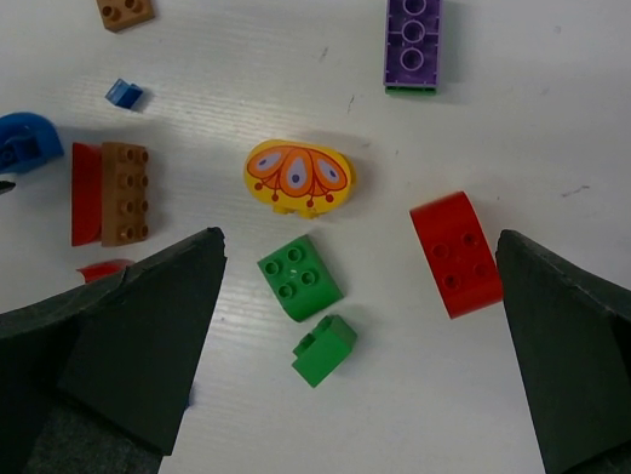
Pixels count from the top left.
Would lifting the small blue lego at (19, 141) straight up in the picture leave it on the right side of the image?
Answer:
no
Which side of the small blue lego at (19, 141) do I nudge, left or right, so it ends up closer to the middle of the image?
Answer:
left
